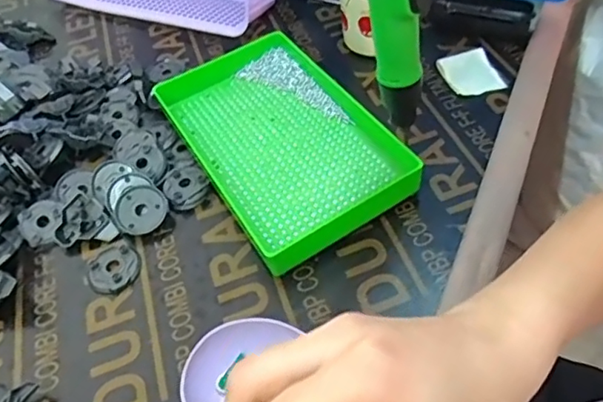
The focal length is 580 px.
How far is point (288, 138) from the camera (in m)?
0.532
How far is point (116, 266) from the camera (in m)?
0.479
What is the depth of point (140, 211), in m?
0.509
